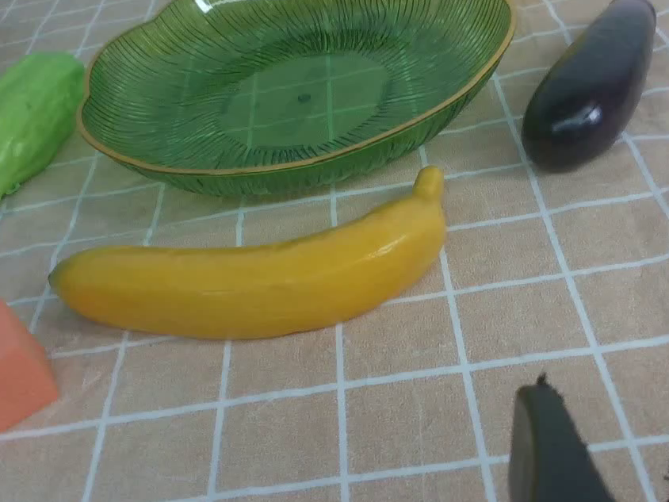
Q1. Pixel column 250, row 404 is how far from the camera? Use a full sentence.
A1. The estimated depth of pixel column 250, row 404 from the camera is 0.280 metres.

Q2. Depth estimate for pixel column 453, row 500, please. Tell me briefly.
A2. The camera depth at pixel column 453, row 500 is 0.234 metres.

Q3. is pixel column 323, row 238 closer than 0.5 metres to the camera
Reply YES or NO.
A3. YES

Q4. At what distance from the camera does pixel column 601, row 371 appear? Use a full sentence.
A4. In this image, the depth of pixel column 601, row 371 is roughly 0.257 metres.

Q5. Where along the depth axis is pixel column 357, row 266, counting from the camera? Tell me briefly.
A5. The depth of pixel column 357, row 266 is 0.282 metres.

